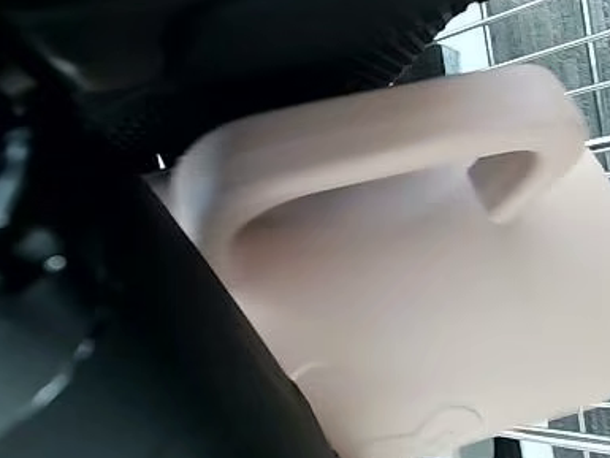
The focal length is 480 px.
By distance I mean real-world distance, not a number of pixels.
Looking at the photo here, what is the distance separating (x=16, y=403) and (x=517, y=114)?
0.223 ft

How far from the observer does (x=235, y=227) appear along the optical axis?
0.067 meters

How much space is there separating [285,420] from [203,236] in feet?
0.091

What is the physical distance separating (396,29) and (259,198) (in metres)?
0.030

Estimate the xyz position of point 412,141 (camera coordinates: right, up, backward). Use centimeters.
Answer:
(1.4, 1.2, -6.2)

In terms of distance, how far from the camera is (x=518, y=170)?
0.257 feet

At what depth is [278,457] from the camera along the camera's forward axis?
6.3 centimetres

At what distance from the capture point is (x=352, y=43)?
0.207 ft

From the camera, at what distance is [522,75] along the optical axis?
0.067 metres

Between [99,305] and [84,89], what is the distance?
2.5cm

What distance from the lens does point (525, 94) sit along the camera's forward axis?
66 mm

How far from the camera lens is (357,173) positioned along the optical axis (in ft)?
0.204

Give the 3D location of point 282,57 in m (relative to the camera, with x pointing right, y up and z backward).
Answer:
(-0.003, 0.022, -0.061)

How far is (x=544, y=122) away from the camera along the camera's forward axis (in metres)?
0.066

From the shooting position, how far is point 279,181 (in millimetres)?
63

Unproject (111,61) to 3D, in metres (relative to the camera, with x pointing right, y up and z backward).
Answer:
(-0.021, 0.019, -0.054)
